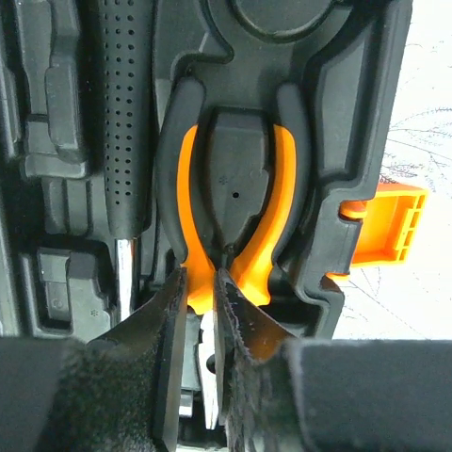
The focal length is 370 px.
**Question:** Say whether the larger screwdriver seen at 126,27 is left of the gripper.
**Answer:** yes

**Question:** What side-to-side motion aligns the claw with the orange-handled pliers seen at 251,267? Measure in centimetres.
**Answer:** right: 2.0 centimetres

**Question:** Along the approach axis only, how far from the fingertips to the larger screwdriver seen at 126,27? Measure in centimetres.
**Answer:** 5.0 centimetres

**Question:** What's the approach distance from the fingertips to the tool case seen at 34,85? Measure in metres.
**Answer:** 0.043 metres

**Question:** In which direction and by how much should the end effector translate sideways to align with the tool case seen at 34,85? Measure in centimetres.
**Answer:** left: 6.0 centimetres

